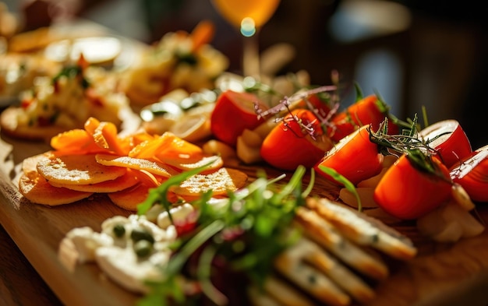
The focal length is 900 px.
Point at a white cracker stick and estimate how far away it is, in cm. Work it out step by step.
Location: (364, 229)
Endpoints: (307, 199), (415, 255)
Size in pixels = √((415 - 307)² + (255 - 199)²) = 122 px
Physical size ≈ 6.0 cm
Depth = focal length · physical size / size in pixels = 900 · 6.0 / 122 = 44.3 cm
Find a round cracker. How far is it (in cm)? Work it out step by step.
Location: (104, 184)
Endpoints: (51, 184), (138, 181)
Size in pixels = √((138 - 51)² + (184 - 181)²) = 87 px
Physical size ≈ 5.2 cm
Depth = focal length · physical size / size in pixels = 900 · 5.2 / 87 = 53.8 cm
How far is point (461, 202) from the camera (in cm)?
47.9
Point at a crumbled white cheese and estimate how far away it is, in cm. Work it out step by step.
Location: (130, 266)
Endpoints: (96, 260), (161, 272)
Size in pixels = √((161 - 96)² + (272 - 260)²) = 66 px
Physical size ≈ 3.2 cm
Depth = focal length · physical size / size in pixels = 900 · 3.2 / 66 = 43.6 cm
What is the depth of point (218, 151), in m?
0.59
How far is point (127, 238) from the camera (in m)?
0.46
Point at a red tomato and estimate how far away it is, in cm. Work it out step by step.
Location: (412, 189)
Endpoints: (373, 197), (450, 181)
Size in pixels = √((450 - 373)² + (197 - 181)²) = 79 px
Physical size ≈ 4.2 cm
Depth = focal length · physical size / size in pixels = 900 · 4.2 / 79 = 47.8 cm
